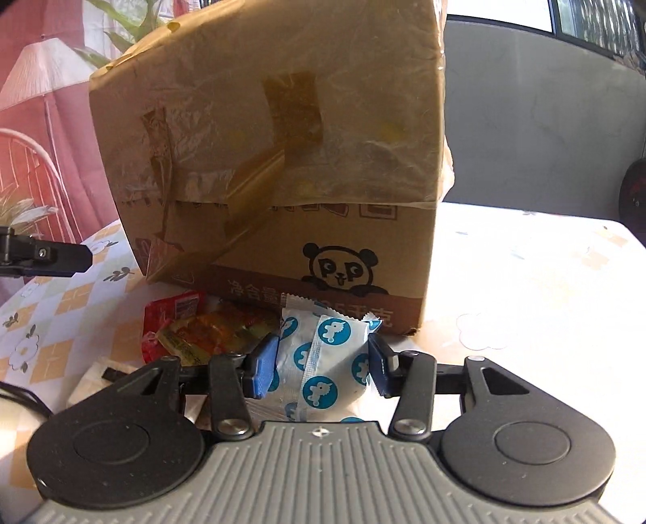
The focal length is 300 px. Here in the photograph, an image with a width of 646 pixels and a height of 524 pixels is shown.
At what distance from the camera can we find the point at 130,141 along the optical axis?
19.2 cm

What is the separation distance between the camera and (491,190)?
4.234 feet

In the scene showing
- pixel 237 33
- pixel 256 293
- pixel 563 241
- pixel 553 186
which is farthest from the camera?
pixel 553 186

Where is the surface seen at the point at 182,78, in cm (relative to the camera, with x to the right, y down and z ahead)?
(-8.5, -11.6, 14.4)

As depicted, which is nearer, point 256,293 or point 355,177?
point 355,177

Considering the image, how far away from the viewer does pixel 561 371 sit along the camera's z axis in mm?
144

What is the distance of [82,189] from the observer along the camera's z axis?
45.0 cm

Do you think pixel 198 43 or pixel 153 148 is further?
pixel 153 148

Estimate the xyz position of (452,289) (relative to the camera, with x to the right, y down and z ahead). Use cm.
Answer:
(10.9, 1.8, 23.3)

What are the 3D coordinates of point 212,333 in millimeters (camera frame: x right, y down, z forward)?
(-75, 46, 197)

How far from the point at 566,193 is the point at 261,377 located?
1715 millimetres

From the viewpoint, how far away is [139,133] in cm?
18.4

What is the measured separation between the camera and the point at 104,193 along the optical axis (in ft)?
1.650

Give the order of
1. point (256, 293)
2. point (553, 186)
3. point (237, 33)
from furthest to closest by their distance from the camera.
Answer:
point (553, 186) → point (256, 293) → point (237, 33)

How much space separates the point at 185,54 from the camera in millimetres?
134

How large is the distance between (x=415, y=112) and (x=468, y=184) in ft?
4.626

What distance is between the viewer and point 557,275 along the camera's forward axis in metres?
0.225

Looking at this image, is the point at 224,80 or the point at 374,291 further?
the point at 374,291

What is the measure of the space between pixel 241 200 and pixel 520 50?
1.505 m

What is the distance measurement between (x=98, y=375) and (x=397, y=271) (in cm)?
20.9

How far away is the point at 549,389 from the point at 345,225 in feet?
0.542

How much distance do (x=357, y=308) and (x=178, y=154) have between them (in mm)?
161

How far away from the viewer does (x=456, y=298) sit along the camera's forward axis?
222 millimetres
